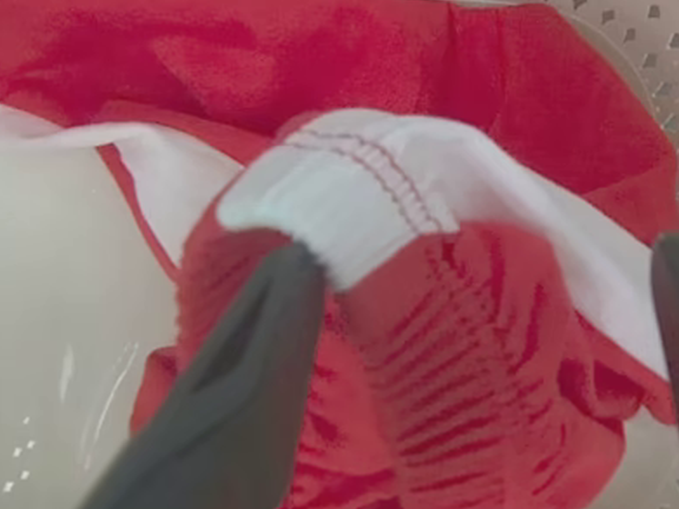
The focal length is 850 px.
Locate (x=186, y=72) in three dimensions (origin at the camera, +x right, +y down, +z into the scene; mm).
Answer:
(-38, -46, 223)

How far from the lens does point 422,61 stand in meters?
0.222

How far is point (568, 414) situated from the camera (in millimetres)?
125

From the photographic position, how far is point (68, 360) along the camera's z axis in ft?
0.866

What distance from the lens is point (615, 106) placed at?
212 mm

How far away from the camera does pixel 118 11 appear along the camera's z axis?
0.713 ft

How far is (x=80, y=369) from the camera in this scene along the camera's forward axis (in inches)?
10.39

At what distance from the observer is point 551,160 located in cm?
21.4

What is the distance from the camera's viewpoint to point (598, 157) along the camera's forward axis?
0.210 m

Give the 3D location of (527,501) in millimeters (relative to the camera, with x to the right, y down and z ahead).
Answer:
(28, 36, 129)

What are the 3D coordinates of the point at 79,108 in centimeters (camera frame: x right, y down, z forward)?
(-6.5, -3.7, 22.9)

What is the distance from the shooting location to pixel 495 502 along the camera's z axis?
0.128 meters
